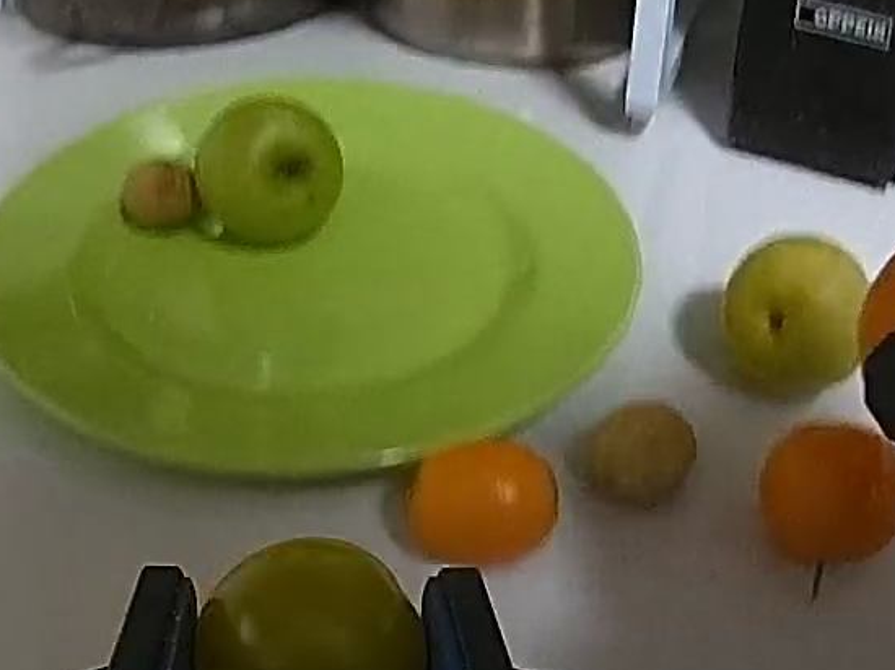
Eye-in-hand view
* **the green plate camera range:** 0.33 m.
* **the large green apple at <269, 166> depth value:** 0.32 m.
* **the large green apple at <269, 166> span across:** 0.05 m.
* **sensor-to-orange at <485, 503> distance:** 0.23 m.
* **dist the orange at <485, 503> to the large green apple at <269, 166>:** 0.14 m.
